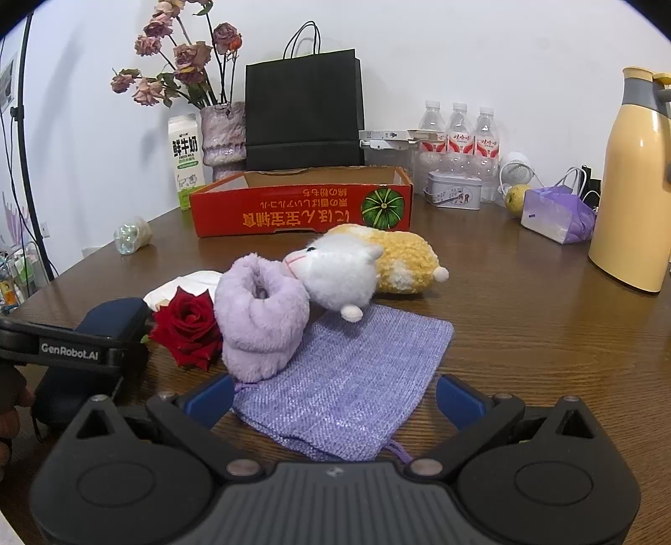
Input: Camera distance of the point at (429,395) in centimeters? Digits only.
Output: 17.3
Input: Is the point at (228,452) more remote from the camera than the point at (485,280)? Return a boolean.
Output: False
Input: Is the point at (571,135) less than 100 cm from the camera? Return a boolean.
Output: True
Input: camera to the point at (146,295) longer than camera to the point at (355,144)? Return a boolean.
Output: False
